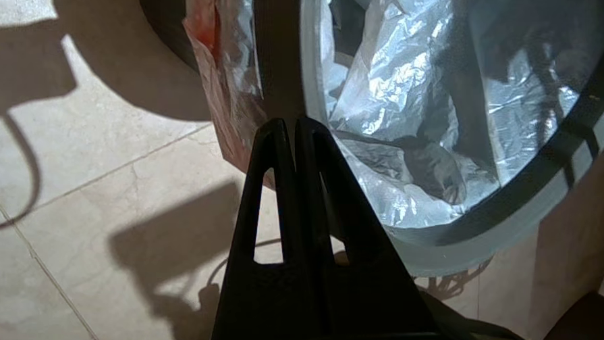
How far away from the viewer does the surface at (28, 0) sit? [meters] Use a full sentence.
In camera coordinates, the surface at (28, 0) has a depth of 0.31 m.

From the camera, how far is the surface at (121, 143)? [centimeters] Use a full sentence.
The camera is separated from the surface at (121, 143) by 40 cm.

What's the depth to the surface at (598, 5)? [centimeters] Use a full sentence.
In camera coordinates, the surface at (598, 5) has a depth of 25 cm.

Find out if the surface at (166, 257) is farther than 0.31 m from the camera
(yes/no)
yes

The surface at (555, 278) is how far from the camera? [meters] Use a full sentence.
The surface at (555, 278) lies at roughly 1.10 m from the camera.

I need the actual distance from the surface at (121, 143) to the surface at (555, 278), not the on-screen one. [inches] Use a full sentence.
Measured in 3D, the distance from the surface at (121, 143) to the surface at (555, 278) is 42 in.

